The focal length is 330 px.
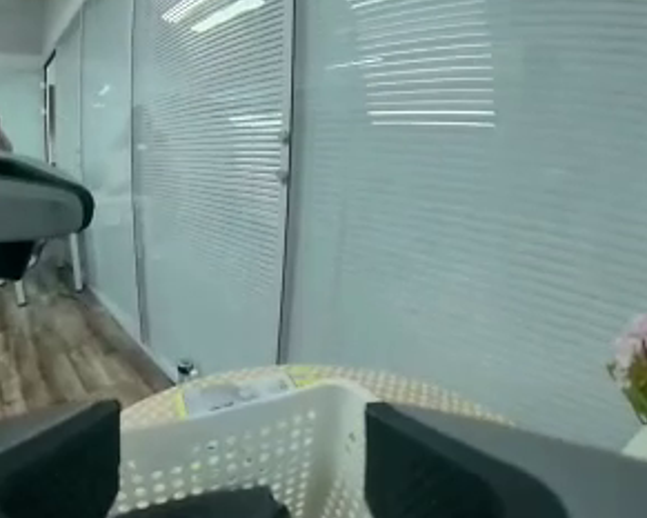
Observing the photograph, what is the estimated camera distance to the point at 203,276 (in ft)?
4.12

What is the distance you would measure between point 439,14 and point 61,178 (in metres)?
0.76

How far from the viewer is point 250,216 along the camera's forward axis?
1.03 meters

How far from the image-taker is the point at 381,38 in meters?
0.69

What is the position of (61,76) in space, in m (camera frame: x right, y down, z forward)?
(-2.184, -1.611, 2.074)

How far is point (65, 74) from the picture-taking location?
2.01 m

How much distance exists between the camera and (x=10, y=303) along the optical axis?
213.3 cm

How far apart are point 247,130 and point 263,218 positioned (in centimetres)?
28.0

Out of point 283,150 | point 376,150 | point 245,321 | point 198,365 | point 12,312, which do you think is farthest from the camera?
point 12,312

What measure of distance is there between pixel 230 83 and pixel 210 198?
41.1cm

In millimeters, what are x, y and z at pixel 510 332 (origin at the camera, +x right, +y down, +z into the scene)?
(380, 147, 670)

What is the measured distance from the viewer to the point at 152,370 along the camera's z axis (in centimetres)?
168.1

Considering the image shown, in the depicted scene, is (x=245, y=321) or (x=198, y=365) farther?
(x=198, y=365)

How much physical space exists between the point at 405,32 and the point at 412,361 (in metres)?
0.74

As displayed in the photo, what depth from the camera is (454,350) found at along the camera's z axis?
0.75 meters

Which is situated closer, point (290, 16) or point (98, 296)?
point (290, 16)

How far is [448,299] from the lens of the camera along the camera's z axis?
2.430 ft

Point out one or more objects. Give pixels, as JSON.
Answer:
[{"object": "basket", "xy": [239, 441]}]
